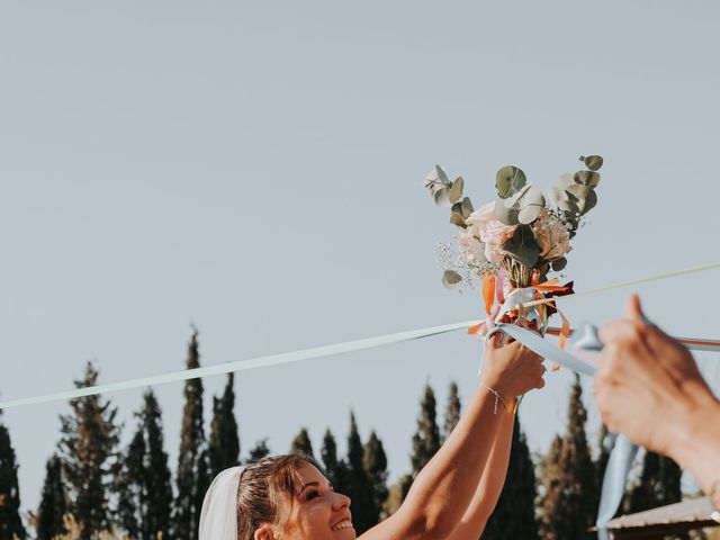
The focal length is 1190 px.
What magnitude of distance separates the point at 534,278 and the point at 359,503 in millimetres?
28249

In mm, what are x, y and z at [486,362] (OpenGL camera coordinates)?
(401, -294, -3762)

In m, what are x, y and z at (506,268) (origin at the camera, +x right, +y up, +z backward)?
(0.53, 0.01, -4.32)

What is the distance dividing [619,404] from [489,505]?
259 cm

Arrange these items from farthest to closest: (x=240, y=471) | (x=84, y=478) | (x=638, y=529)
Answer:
(x=84, y=478), (x=638, y=529), (x=240, y=471)

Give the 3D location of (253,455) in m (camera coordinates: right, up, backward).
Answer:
(-2.80, -4.87, -31.20)

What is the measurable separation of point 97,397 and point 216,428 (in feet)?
10.9

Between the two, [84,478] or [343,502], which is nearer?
[343,502]

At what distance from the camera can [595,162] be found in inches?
176

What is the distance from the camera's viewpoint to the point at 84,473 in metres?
29.6

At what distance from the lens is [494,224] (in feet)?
14.2

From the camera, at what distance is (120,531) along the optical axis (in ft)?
97.1

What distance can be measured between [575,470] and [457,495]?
2860 cm

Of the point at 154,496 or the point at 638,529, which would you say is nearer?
the point at 638,529

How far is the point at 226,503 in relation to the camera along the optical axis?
3877 millimetres

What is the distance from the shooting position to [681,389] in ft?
4.77

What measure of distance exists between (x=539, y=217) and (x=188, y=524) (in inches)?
1070

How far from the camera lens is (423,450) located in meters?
32.4

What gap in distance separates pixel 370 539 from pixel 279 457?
70cm

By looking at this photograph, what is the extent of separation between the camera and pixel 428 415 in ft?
107

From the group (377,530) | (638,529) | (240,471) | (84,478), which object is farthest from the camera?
(84,478)

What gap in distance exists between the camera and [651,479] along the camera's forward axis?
103 ft

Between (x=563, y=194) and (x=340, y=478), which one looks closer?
(x=563, y=194)
